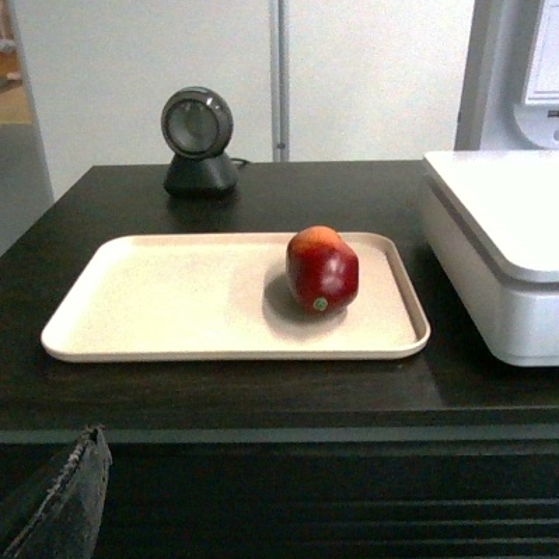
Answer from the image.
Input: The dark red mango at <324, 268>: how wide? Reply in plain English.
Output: The dark red mango at <324, 268>: about 5.8 cm.
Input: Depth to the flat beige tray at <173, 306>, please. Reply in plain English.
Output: Close to 49.4 cm.
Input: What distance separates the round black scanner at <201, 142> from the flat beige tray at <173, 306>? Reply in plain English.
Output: About 31.2 cm apart.
